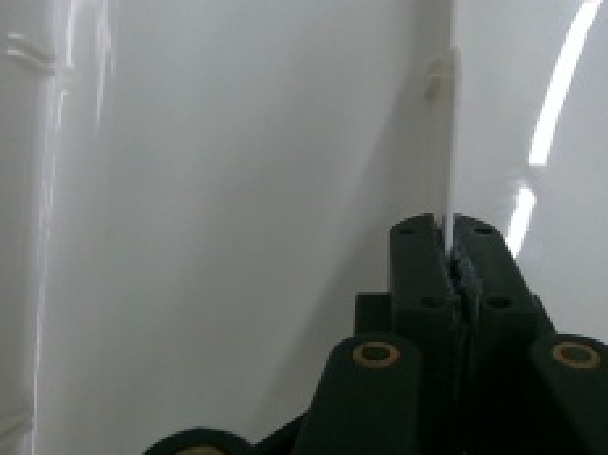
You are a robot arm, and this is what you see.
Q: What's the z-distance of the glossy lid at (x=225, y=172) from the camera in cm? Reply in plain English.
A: The glossy lid at (x=225, y=172) has a depth from the camera of 18.4 cm.
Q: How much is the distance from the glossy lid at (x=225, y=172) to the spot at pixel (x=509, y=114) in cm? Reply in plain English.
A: The segment joining the glossy lid at (x=225, y=172) and the spot at pixel (x=509, y=114) has a length of 9.1 cm.
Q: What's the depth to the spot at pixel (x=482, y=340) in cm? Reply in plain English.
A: The spot at pixel (x=482, y=340) appears at a camera distance of 8.3 cm.
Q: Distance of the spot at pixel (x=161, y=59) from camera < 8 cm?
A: no
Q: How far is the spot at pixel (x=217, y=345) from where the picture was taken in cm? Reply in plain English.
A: The distance from the camera to the spot at pixel (x=217, y=345) comes out to 18.2 cm.
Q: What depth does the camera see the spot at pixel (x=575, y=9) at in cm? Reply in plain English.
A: Looking through the camera, the spot at pixel (x=575, y=9) is about 17.2 cm away.
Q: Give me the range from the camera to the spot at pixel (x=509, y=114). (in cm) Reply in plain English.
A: The range from the camera to the spot at pixel (x=509, y=114) is 17.3 cm.
